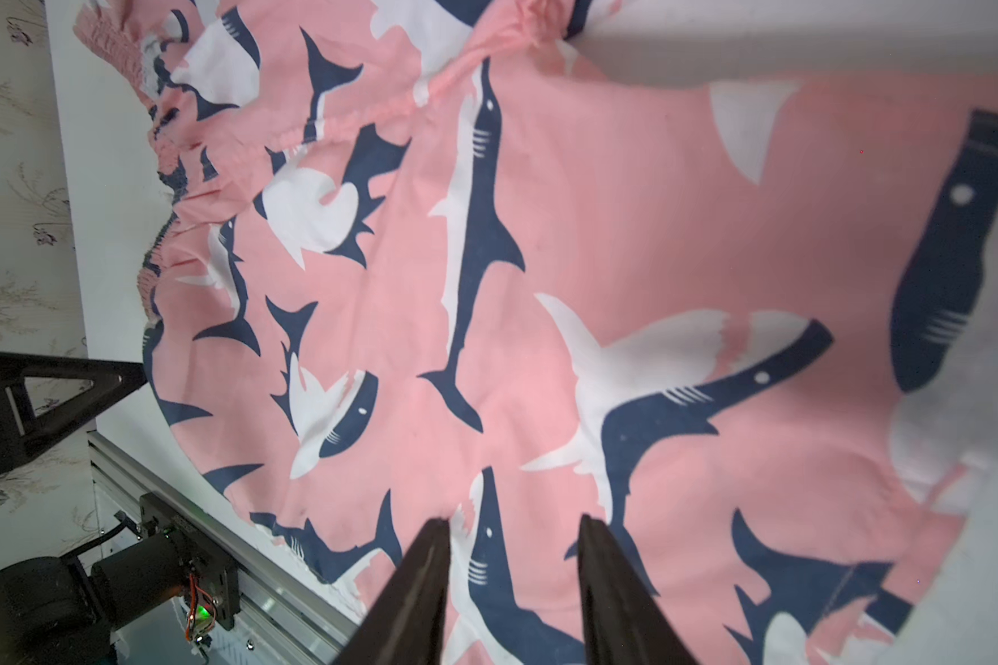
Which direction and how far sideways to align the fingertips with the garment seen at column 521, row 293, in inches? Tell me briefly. 0.3 inches right, roughly.
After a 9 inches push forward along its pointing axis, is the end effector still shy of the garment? No
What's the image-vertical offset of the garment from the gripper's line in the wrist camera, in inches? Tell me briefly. Approximately 0.9 inches up.
